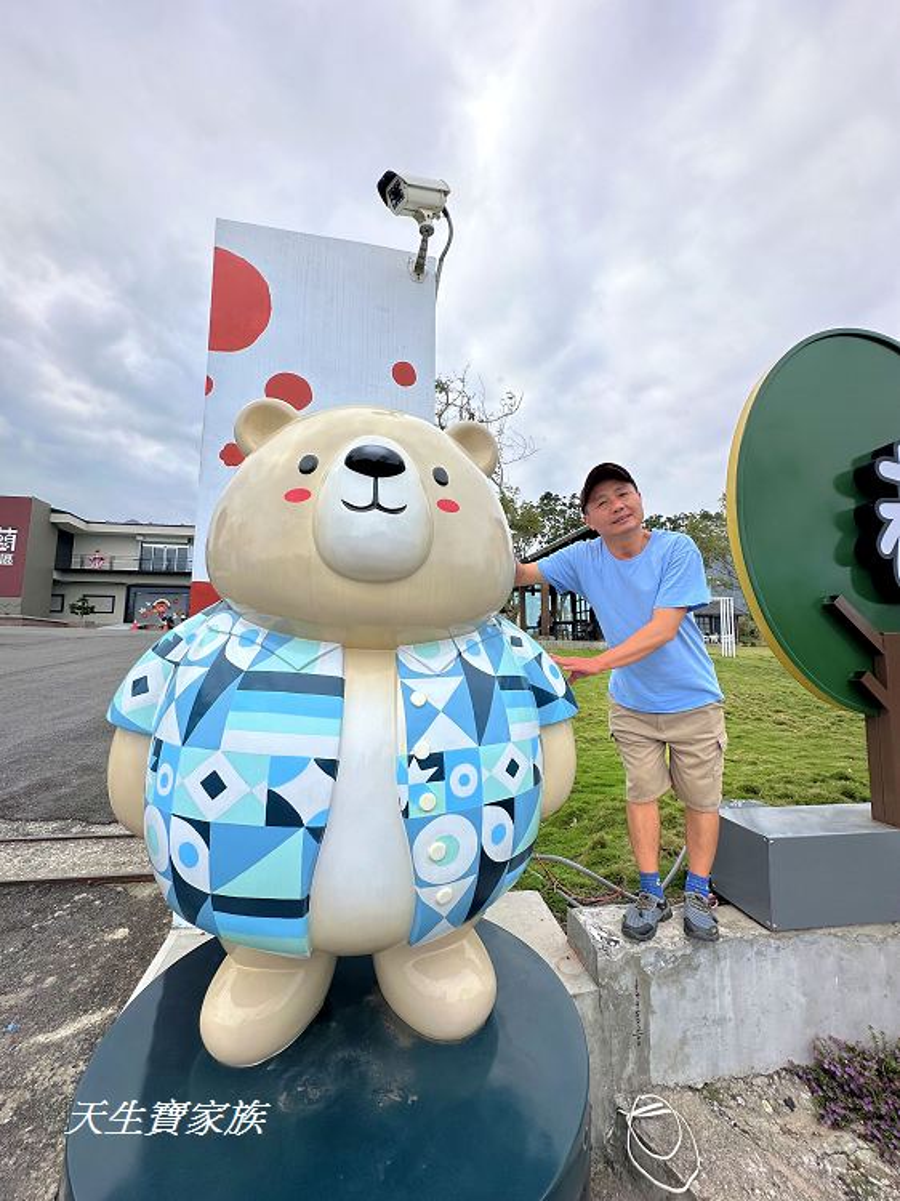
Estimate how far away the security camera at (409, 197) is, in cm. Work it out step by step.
Endpoints: (376, 189), (446, 205)
Physical size: about 30.6 cm
Size in pixels = sqrt((446 - 376)^2 + (205 - 189)^2) = 72 px
Focal length: about 600 px
Depth = focal length * physical size / size in pixels = 600 * 30.6 / 72 = 255.0 cm
